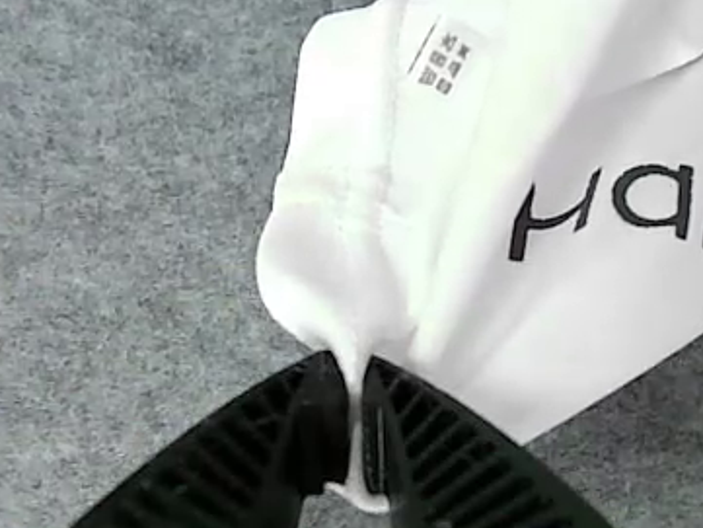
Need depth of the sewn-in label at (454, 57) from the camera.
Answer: 17.6 centimeters
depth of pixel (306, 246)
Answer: 16.7 centimeters
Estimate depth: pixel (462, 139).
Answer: 17.3 centimeters
